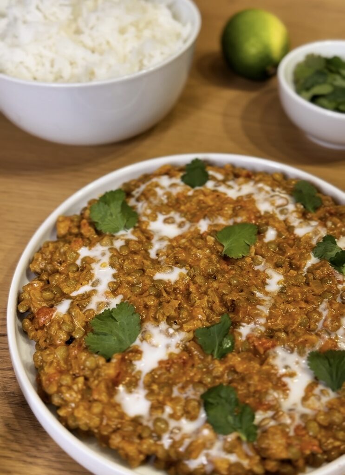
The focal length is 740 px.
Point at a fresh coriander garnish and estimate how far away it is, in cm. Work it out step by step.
Position in the image: (229, 413)
Opposite edges: (207, 390), (255, 439)
Apparent size = sqrt((255 - 207)^2 + (439 - 390)^2) = 69 px
True size ≈ 3.4 cm
Depth = focal length * true size / apparent size = 740 * 3.4 / 69 = 36.5 cm
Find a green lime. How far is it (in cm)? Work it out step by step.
Position in the image: (255, 43)
Opposite edges: (252, 78), (256, 9)
Apparent size = sqrt((256 - 252)^2 + (78 - 9)^2) = 69 px
True size ≈ 5.2 cm
Depth = focal length * true size / apparent size = 740 * 5.2 / 69 = 55.8 cm
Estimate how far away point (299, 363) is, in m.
0.389
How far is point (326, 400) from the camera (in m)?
0.379
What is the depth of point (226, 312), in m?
0.407
